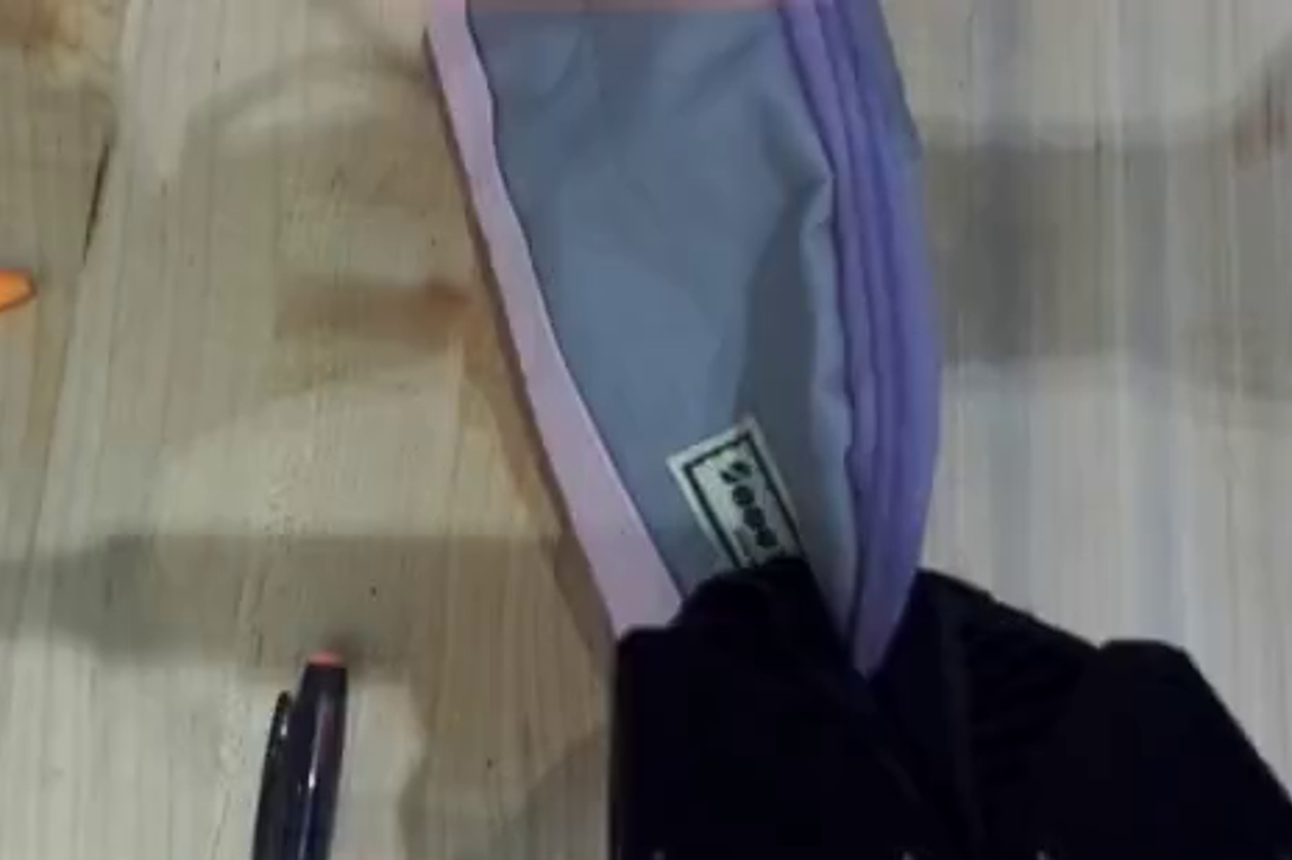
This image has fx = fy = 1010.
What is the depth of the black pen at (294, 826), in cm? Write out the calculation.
Physical span ~ 1.6 cm
Endpoints: (257, 822), (332, 831)
Span in pixels = sqrt((332 - 257)**2 + (831 - 822)**2) = 76 px
Distance from the camera = focal length * physical span / span in pixels = 1010 * 1.6 / 76 = 21.3 cm
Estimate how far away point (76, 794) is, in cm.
22.1
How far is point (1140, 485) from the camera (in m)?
0.290
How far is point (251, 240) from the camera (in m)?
0.248
